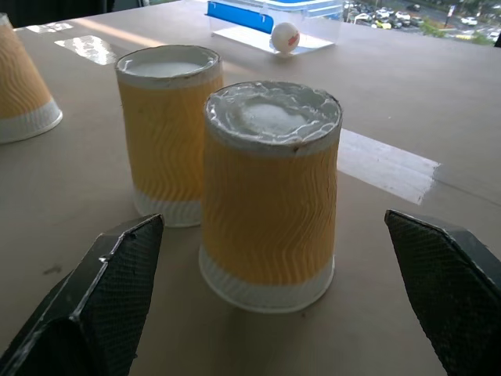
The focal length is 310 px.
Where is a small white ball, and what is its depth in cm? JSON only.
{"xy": [285, 37], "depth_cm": 40.4}
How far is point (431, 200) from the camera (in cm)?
19.7
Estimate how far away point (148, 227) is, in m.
0.09
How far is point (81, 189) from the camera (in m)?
0.21
